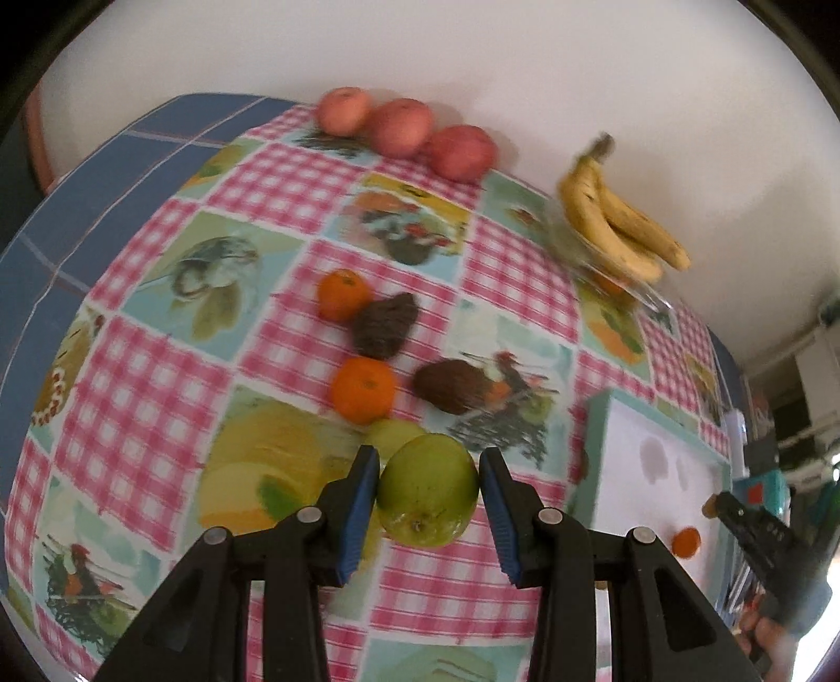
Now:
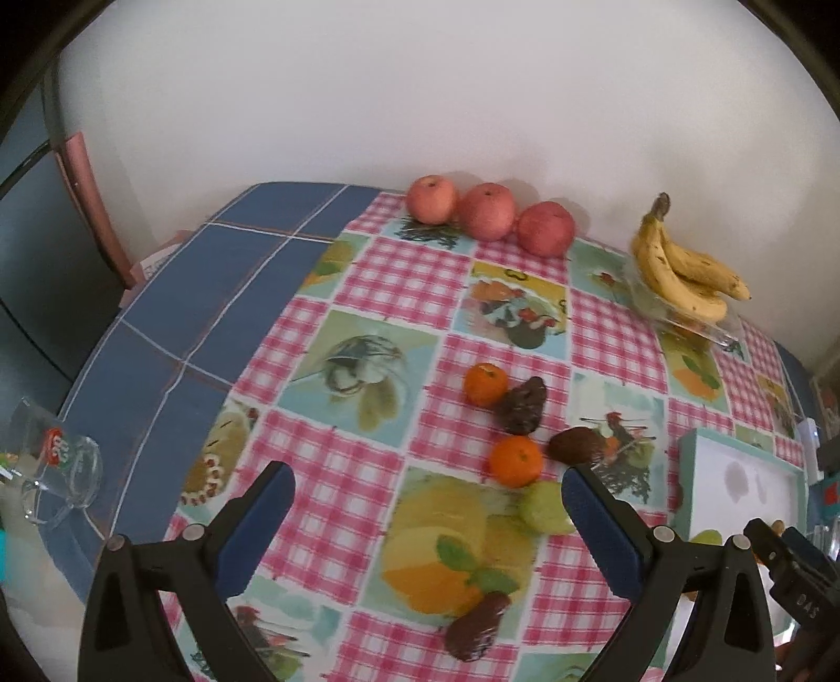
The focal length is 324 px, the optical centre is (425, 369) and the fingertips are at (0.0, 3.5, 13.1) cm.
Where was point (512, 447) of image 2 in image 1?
[358, 370]
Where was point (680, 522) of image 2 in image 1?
[583, 498]
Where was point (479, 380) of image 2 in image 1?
[332, 287]
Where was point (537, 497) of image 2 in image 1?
[382, 438]
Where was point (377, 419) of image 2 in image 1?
[213, 328]
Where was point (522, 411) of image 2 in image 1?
[378, 327]
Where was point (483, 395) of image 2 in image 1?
[335, 306]
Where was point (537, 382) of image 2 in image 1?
[407, 299]
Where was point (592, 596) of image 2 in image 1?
[463, 578]
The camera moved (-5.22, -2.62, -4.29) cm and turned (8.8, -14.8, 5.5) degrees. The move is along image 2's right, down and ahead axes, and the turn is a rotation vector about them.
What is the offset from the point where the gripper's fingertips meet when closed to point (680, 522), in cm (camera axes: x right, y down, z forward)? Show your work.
Same point in image 1: (583, 498)
Lens distortion: too large to triangulate
Estimated depth ≈ 19.4 cm
Right of the camera ≈ 22.4 cm
Down from the camera ≈ 13.5 cm
From the fingertips = (right, down, depth) − fingertips = (22.4, 13.5, 19.4) − (0.0, 3.5, 13.1) = (22.4, 10.0, 6.3) cm
Between the fingers? no
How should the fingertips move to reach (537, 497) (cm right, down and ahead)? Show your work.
Same point in image 1: (382, 438)
Lens distortion: too large to triangulate
Estimated depth ≈ 19.6 cm
Right of the camera ≈ 7.5 cm
Down from the camera ≈ 8.6 cm
From the fingertips = (right, down, depth) − fingertips = (7.5, 8.6, 19.6) − (0.0, 3.5, 13.1) = (7.5, 5.1, 6.5) cm
Between the fingers? no
